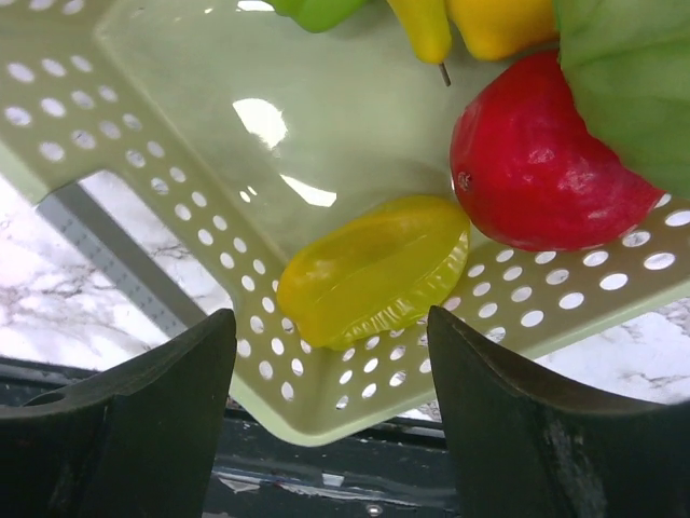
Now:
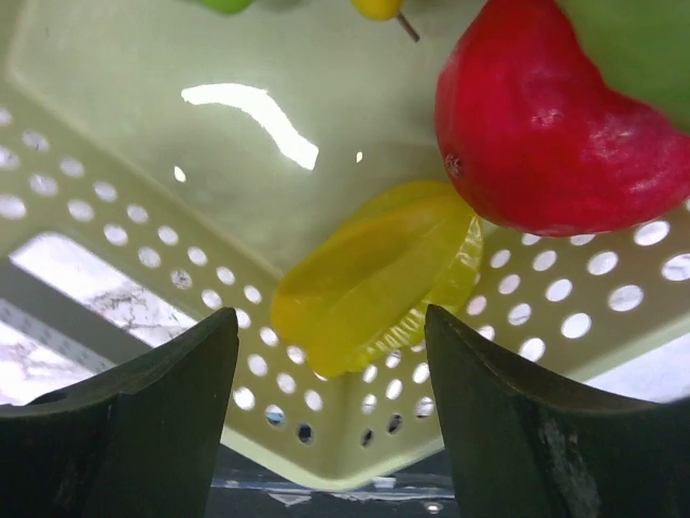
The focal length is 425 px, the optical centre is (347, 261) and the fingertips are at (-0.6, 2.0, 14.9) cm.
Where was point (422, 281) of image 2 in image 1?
[412, 276]
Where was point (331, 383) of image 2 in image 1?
[312, 357]
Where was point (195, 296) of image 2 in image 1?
[214, 253]
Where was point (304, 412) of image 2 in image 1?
[289, 374]
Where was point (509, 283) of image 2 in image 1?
[481, 288]
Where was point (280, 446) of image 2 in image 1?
[269, 396]
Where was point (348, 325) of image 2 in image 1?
[340, 305]
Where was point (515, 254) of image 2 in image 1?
[489, 268]
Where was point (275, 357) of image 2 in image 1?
[271, 323]
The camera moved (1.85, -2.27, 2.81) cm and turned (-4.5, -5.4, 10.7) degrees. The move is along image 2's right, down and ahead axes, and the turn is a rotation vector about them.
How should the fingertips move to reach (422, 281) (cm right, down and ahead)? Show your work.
In image 1: (412, 276)
Lens distortion: small
With the camera's turn undone = (412, 276) rotated by (4.5, 5.4, -10.7) degrees = (452, 226)
Disparity in y = 226 - 281 = -55 px
Pixels from centre = 226 - 261 = -35 px
Depth = (focal length * move down - pixels from centre * move ahead) / disparity = (425 * (-2.27) - (-35) * 2.81) / (-55) = (-964.75 - (-98.35)) / (-55) = -866.4 / (-55) = 15.8 cm
Right of the camera = (x - centre x) * depth / focal length = (422 - 347) * 15.8 / 425 = 2.8 cm
Down from the camera = (y - centre y) * depth / focal length = (281 - 261) * 15.8 / 425 = 0.7 cm
From the fingertips = (right, down, depth) - fingertips = (2.8, 0.7, 15.8) - (-0.6, 2.0, 14.9) = (3.4, -1.3, 0.9) cm
Between the fingers? maybe
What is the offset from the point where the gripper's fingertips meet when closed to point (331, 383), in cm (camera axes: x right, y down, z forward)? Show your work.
In image 1: (312, 357)
Lens distortion: small
With the camera's turn undone = (312, 357) rotated by (4.5, 5.4, -10.7) degrees = (367, 324)
Disparity in y = 324 - 383 = -59 px
Pixels from centre = 324 - 261 = 63 px
Depth = (focal length * move down - pixels from centre * move ahead) / disparity = (425 * (-2.27) - 63 * 2.81) / (-59) = (-964.75 - 177.03) / (-59) = -1141.78 / (-59) = 19.4 cm
Right of the camera = (x - centre x) * depth / focal length = (331 - 347) * 19.4 / 425 = -0.7 cm
Down from the camera = (y - centre y) * depth / focal length = (383 - 261) * 19.4 / 425 = 5.6 cm
From the fingertips = (right, down, depth) - fingertips = (-0.7, 5.6, 19.4) - (-0.6, 2.0, 14.9) = (-0.1, 3.6, 4.5) cm
Between the fingers? no
